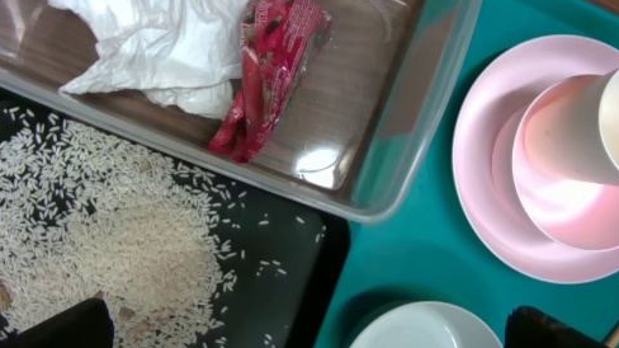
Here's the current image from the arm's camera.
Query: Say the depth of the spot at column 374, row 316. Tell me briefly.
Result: It's about 292 millimetres away.
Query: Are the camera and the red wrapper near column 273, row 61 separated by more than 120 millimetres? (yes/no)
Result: Yes.
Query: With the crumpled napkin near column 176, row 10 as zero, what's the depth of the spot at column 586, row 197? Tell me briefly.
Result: Roughly 59 millimetres farther from the camera.
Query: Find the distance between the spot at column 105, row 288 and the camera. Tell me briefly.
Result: Looks like 284 millimetres.
